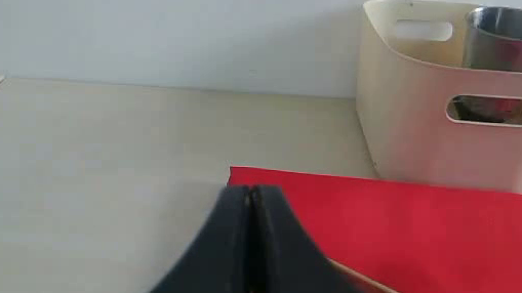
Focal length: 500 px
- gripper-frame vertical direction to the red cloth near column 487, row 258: down
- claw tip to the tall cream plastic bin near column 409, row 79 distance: 36 centimeters
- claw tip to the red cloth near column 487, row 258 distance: 34 centimeters
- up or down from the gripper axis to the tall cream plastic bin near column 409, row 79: down
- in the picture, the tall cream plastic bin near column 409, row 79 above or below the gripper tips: above
